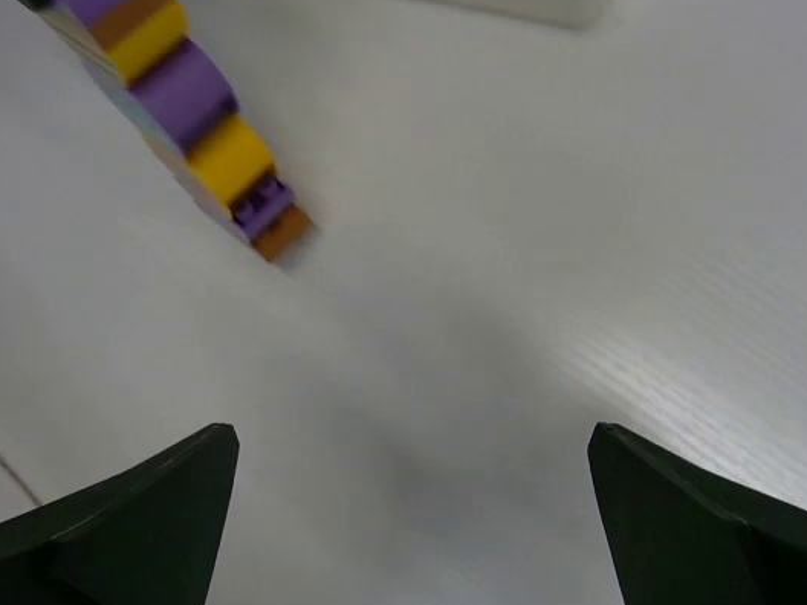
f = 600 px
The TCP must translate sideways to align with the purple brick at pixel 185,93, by 9 centimeters left.
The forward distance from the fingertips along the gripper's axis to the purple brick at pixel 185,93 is 14 centimeters.
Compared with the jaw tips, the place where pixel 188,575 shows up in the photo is lower.
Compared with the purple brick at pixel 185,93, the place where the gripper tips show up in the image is lower.
